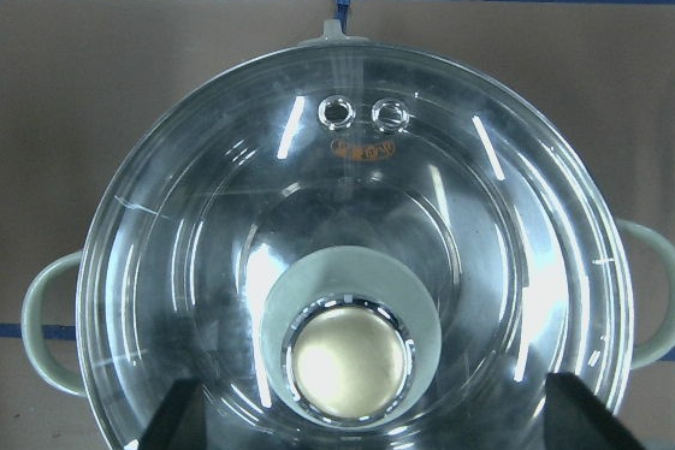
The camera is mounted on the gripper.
Give the lateral move that would center the gripper on the cream-gold lid knob. I need it in inches.
Answer: left: 0.2 inches
